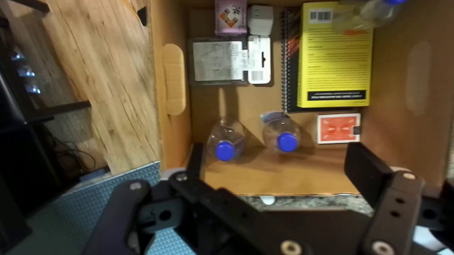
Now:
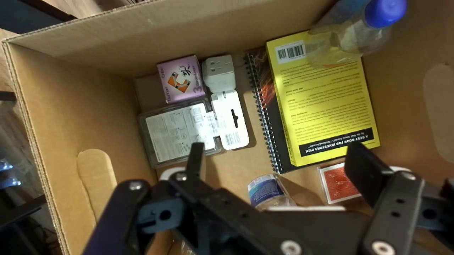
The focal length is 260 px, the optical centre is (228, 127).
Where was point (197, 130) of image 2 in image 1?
[231, 62]
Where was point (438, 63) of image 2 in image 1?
[423, 40]
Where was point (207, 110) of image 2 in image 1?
[242, 48]
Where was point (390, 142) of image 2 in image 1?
[376, 103]
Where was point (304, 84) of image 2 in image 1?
[324, 44]
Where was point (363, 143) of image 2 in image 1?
[356, 101]
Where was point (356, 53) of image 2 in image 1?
[371, 22]
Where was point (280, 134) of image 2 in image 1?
[295, 80]
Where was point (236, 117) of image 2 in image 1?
[264, 59]
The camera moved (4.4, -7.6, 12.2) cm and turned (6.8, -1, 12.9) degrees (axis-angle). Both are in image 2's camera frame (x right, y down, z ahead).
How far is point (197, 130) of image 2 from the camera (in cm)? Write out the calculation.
Same point in image 1: (231, 62)
Lens distortion: small
Without the rotation = (231, 62) rotated by (-6.8, 1, -12.9) degrees = (225, 94)
Shift in y = 94 − 130 = -36 px
Pixels from centre = 94 − 127 = -33 px
Depth = (focal length × move down − pixels from centre × move ahead) / shift = (260 × (-7.6) − (-33) × 12.2) / (-36) = (-1976 − (-402.6)) / (-36) = -1573.4 / (-36) = 43.7 cm
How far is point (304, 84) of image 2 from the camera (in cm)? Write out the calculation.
Same point in image 1: (324, 44)
Lens distortion: small
Without the rotation = (324, 44) rotated by (-6.8, 1, -12.9) degrees = (309, 57)
Shift in y = 57 − 84 = -27 px
Pixels from centre = 57 − 127 = -70 px
Depth = (focal length × move down − pixels from centre × move ahead) / shift = (260 × (-7.6) − (-70) × 12.2) / (-27) = (-1976 − (-854)) / (-27) = -1122 / (-27) = 41.6 cm
